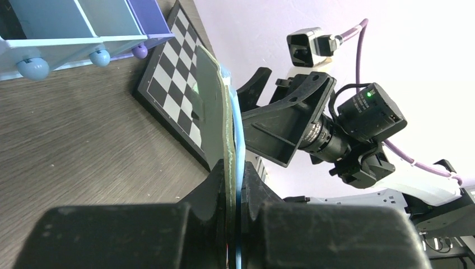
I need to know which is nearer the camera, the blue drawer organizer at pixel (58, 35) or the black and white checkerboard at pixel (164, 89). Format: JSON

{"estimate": "blue drawer organizer"}

